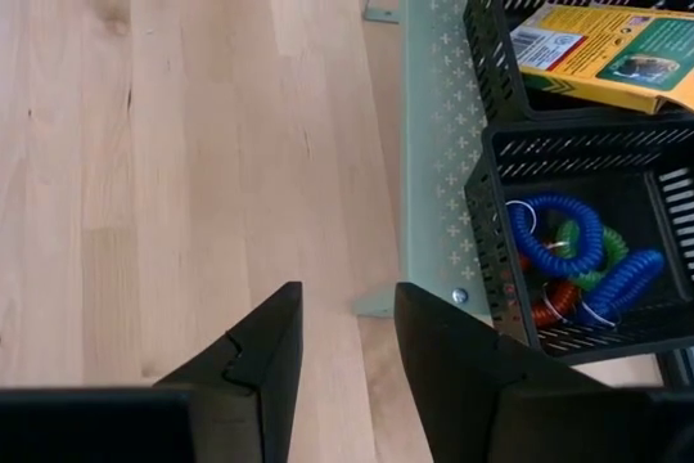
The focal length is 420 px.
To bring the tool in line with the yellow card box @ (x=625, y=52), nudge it right.
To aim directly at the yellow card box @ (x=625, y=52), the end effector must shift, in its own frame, up.
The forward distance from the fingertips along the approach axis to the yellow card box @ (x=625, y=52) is 0.143 m.
